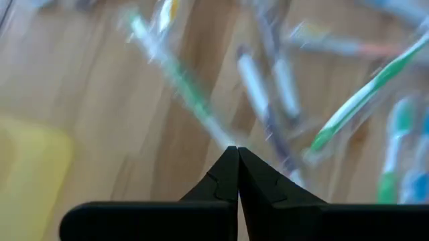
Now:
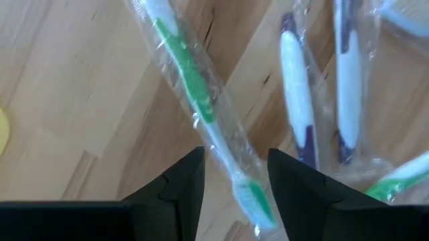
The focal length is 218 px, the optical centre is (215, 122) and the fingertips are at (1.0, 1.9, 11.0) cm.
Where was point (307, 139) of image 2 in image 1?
[270, 112]
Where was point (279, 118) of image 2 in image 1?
[248, 109]
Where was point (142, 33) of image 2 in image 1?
[156, 70]
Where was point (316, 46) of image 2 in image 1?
[261, 61]
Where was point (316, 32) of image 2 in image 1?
[259, 54]
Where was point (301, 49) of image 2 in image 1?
[253, 63]
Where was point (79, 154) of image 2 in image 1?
[122, 156]
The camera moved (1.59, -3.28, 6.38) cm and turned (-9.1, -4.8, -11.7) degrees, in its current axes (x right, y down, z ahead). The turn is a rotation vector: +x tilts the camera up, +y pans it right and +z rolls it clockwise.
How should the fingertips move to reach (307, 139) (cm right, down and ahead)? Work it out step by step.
In image 1: (270, 112)
Lens distortion: small
Without the rotation = (270, 112) rotated by (9.1, 4.8, 11.7) degrees = (295, 90)
Disparity in y = 90 - 139 = -49 px
Pixels from centre = 90 - 122 = -32 px
Depth = (focal length * move down - pixels from centre * move ahead) / disparity = (218 * (-3.28) - (-32) * 6.38) / (-49) = (-715.04 - (-204.16)) / (-49) = -510.88 / (-49) = 10.4 cm
Right of the camera = (x - centre x) * depth / focal length = (307 - 215) * 10.4 / 218 = 4.4 cm
Down from the camera = (y - centre y) * depth / focal length = (139 - 122) * 10.4 / 218 = 0.8 cm
Offset = (right, down, depth) - fingertips = (4.4, 0.8, 10.4) - (1.0, 1.9, 11.0) = (3.4, -1.1, -0.6) cm
Would the fingertips close on that exact spot? maybe
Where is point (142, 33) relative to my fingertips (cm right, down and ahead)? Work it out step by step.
In image 1: (156, 70)
Lens distortion: small
Without the rotation = (156, 70) rotated by (9.1, 4.8, 11.7) degrees = (188, 23)
Disparity in x = 188 - 142 = 46 px
Pixels from centre = 188 - 215 = -27 px
Depth = (focal length * move right - pixels from centre * move ahead) / disparity = (218 * 1.59 - (-27) * 6.38) / 46 = (346.62 - (-172.26)) / 46 = 518.88 / 46 = 11.3 cm
Right of the camera = (x - centre x) * depth / focal length = (142 - 215) * 11.3 / 218 = -3.8 cm
Down from the camera = (y - centre y) * depth / focal length = (33 - 122) * 11.3 / 218 = -4.6 cm
Offset = (right, down, depth) - fingertips = (-3.8, -4.6, 11.3) - (1.0, 1.9, 11.0) = (-4.8, -6.5, 0.3) cm
Would the fingertips close on that exact spot? no
